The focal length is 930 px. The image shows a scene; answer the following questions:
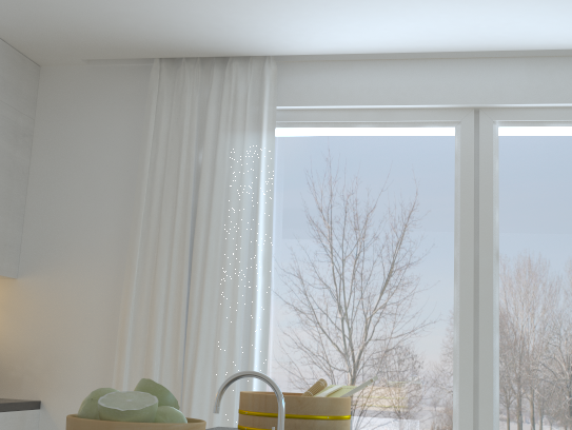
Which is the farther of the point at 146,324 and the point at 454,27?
the point at 146,324

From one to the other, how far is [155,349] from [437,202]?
1542 mm

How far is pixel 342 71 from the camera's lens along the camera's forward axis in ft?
15.3

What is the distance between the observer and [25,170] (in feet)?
16.1

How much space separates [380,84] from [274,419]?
2.14 metres

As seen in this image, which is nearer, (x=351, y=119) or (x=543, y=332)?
(x=543, y=332)

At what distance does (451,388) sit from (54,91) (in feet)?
8.41

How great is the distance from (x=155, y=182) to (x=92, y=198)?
14.6 inches

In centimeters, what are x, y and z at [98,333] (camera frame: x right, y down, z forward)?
(-94, 59, 470)

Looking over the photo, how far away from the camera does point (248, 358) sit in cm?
447

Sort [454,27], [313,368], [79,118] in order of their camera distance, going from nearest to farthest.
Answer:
[454,27], [313,368], [79,118]

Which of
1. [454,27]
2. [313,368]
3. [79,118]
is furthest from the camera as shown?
[79,118]

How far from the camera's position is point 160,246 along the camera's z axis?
15.2 ft

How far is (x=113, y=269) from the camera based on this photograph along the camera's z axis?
4.74 metres

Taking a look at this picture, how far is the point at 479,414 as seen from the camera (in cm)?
434

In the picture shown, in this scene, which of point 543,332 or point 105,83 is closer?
point 543,332

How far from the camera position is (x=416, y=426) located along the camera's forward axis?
4.42 metres

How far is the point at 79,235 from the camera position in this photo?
4.81 m

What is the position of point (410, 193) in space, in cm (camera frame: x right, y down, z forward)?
(61, -11, 461)

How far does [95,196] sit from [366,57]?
5.14 ft

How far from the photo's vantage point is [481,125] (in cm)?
456

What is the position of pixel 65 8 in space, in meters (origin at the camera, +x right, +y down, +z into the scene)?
(-0.99, -0.93, 4.15)

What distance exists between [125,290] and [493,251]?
1801 mm
